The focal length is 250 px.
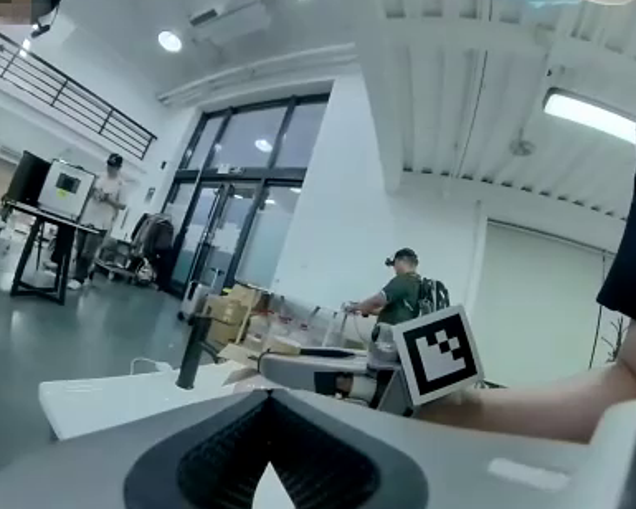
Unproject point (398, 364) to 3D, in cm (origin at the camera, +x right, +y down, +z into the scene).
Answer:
(6.8, 8.8, 19.4)

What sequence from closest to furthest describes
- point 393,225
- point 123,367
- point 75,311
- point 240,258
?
point 123,367 < point 75,311 < point 393,225 < point 240,258

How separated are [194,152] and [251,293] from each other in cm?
412.6

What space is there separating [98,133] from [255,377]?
6424mm

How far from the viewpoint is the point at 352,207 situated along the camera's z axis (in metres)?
3.250

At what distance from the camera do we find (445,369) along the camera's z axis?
0.181 metres

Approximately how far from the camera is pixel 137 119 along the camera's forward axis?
4660 mm

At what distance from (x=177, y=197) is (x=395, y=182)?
169.78 inches

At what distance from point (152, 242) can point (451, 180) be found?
4.764m

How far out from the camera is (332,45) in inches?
145.11

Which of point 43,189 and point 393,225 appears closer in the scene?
point 43,189

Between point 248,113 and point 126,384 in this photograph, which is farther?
point 248,113

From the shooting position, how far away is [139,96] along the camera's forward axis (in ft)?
14.914

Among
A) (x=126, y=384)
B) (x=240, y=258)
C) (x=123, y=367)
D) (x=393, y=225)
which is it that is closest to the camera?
(x=126, y=384)

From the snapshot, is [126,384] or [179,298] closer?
[126,384]

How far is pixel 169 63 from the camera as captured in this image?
438.3 cm

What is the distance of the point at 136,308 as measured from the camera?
7.995ft

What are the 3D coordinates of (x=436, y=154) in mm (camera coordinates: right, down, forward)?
(1313, -1079, 2611)

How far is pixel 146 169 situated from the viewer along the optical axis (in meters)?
4.934

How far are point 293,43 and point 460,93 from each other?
12.938ft

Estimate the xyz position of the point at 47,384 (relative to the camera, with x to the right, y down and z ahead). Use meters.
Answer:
(-0.427, 0.210, 0.222)

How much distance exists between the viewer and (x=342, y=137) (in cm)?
358.2

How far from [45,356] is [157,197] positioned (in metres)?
4.693
